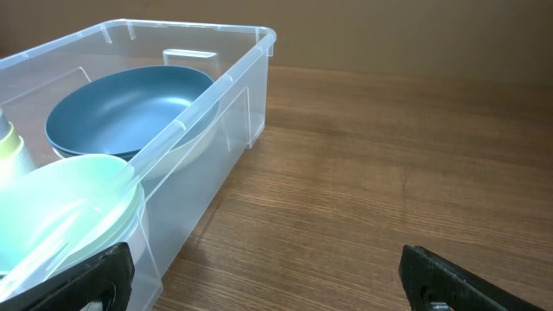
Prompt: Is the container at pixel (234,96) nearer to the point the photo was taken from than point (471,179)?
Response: Yes

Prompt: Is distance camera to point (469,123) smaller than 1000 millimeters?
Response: Yes

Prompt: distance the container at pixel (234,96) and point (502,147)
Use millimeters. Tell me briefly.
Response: The vector from the container at pixel (234,96) to point (502,147) has a length of 367 millimeters.

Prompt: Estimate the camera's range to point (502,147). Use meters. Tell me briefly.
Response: The camera is separated from point (502,147) by 0.377 meters.

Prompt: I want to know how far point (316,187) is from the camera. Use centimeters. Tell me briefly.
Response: The camera is separated from point (316,187) by 33.0 centimeters.

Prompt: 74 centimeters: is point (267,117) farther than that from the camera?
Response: No

